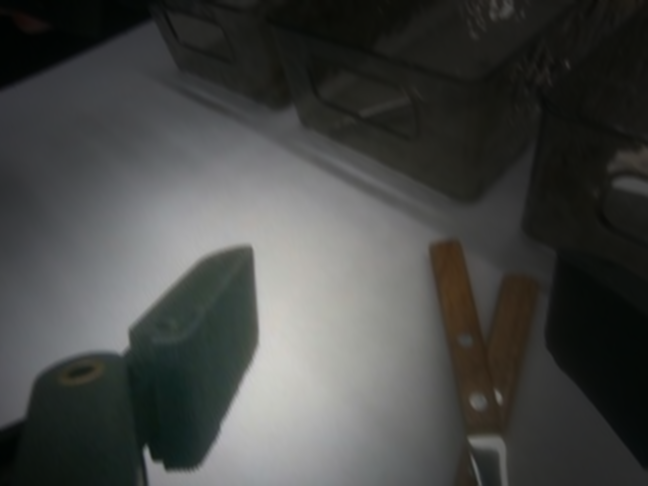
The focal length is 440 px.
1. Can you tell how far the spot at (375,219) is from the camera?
9.8 inches
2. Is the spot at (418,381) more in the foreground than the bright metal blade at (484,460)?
no
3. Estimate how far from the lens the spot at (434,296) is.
8.2 inches
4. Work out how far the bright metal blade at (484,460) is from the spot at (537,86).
7.3 inches
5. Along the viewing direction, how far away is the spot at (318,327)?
8.3 inches
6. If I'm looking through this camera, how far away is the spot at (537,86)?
8.8 inches
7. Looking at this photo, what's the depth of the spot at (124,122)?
14.7 inches
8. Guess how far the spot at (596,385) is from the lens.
3.1 inches
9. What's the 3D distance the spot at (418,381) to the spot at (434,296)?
1.7 inches
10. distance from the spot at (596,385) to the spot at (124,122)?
15.1 inches
